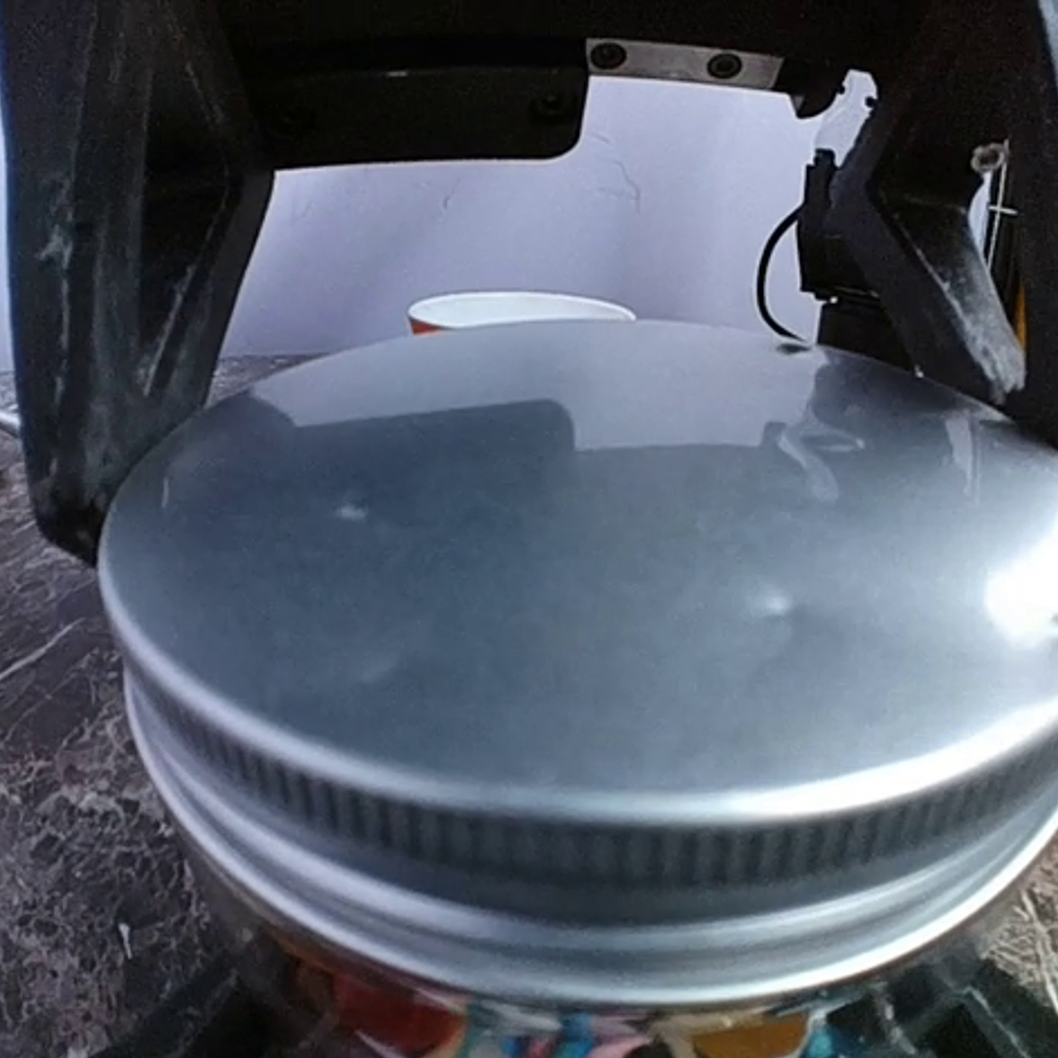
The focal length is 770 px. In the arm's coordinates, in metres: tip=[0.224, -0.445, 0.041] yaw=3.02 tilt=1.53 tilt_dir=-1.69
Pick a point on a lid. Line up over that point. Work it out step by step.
Lid: pixel (580, 661)
Where the gripper would land: (592, 951)
Offset right in the picture ~ -0.006 m
Offset up in the picture ~ -0.025 m (as if seen from straight overhead; perspective puts the point's pixel above the landing spot)
Picture right, in the arm's axes = (cos(yaw), sin(yaw)) = (cos(3.02), sin(3.02)) = (-0.993, 0.121)
Picture up, in the arm's axes = (-sin(yaw), cos(yaw)) = (-0.121, -0.993)
Move = offset right * picture right + offset up * picture up = -0.006 * (-0.993, 0.121) + (-0.025) * (-0.121, -0.993) = (0.009, 0.024) m
Target = tip + move = (0.224, -0.445) + (0.009, 0.024) = (0.233, -0.421) m
Distance to move = sqrt(0.009**2 + 0.024**2) = 0.026 m
Lined up before the move (within 0.02 m)? 0.026 >= 0.02, so no
